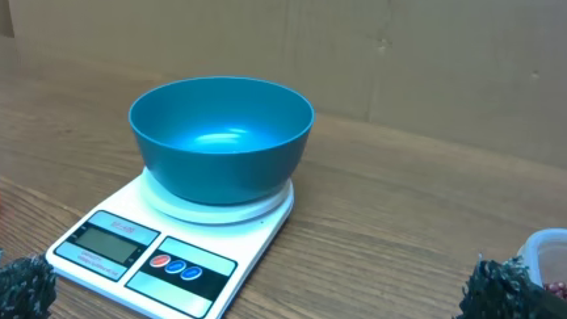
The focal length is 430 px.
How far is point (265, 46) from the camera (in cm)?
67.9
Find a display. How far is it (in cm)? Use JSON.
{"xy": [99, 240], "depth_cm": 34.6}
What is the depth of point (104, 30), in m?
0.825
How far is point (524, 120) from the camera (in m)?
0.546
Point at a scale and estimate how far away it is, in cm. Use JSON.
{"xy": [163, 251], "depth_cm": 33.8}
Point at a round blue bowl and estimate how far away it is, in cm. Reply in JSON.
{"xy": [221, 126], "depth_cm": 46.9}
